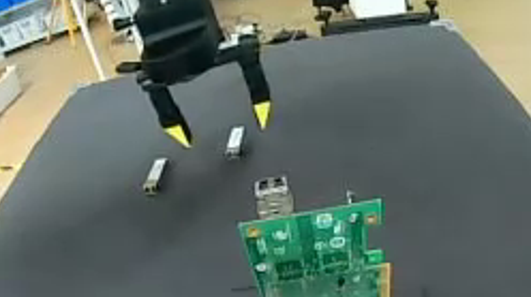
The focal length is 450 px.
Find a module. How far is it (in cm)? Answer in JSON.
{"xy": [315, 274], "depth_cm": 22.4}
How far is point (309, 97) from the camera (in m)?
0.574
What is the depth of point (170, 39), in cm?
39.8
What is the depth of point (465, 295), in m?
0.312
